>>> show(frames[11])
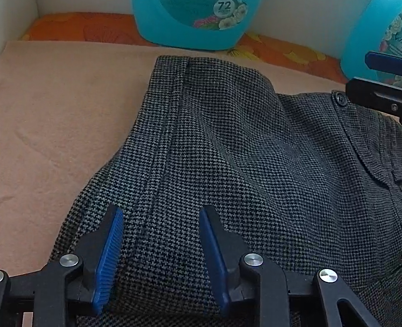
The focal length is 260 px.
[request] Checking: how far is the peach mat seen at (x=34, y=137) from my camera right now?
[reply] 8.1 inches
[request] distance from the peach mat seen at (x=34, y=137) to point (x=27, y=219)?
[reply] 3.3 inches
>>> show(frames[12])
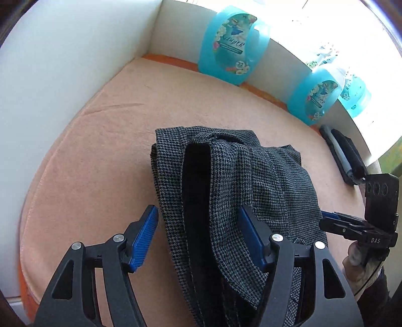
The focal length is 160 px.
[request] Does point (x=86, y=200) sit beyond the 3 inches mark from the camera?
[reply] yes
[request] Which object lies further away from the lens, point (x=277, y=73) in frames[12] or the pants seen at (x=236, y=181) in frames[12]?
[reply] point (x=277, y=73) in frames[12]
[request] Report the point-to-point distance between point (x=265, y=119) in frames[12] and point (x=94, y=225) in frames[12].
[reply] 14.2 inches
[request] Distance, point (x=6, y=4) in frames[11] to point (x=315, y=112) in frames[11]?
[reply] 14.4 inches
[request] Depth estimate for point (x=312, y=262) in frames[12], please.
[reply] 2.0 inches
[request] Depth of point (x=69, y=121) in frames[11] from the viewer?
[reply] 8.9 inches
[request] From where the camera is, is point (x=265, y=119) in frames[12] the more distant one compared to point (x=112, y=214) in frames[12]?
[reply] yes
